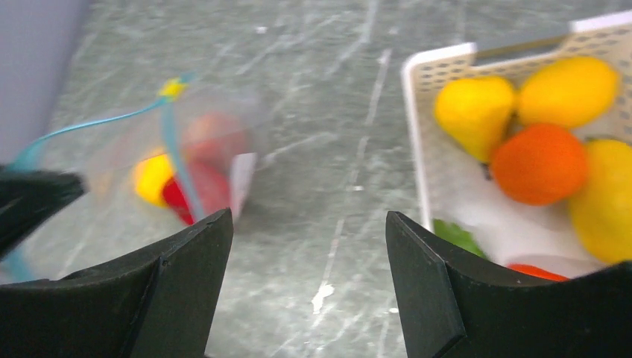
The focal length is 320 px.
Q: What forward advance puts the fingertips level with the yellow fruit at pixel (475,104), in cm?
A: Looks like 16.6 cm.
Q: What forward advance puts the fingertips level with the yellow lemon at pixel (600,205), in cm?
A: Looks like 8.0 cm.
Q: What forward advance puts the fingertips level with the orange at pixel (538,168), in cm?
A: Looks like 10.4 cm.
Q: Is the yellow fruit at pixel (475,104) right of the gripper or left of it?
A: Right, I think.
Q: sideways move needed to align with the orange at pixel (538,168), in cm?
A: 19.3 cm to the right or so.
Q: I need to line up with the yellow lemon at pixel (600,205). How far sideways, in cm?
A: 24.8 cm to the right, roughly.
